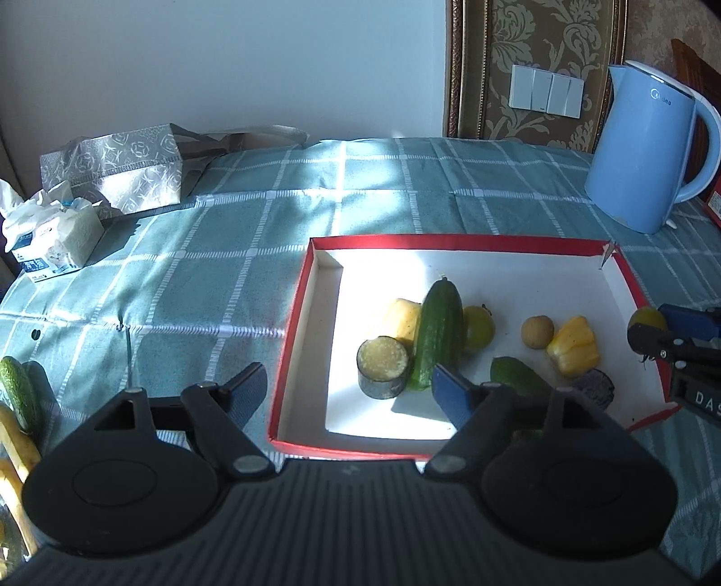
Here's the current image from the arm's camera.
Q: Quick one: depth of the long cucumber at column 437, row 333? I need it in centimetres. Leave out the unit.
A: 21.3
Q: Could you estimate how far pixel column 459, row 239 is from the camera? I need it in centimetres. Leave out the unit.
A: 29.4
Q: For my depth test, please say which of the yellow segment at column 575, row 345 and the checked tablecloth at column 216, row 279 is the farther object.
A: checked tablecloth
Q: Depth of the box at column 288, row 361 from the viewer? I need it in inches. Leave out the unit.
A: 9.0
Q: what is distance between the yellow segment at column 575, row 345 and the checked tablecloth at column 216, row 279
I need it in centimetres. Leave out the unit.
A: 33.1
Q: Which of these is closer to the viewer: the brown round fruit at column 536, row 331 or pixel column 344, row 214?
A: brown round fruit at column 536, row 331
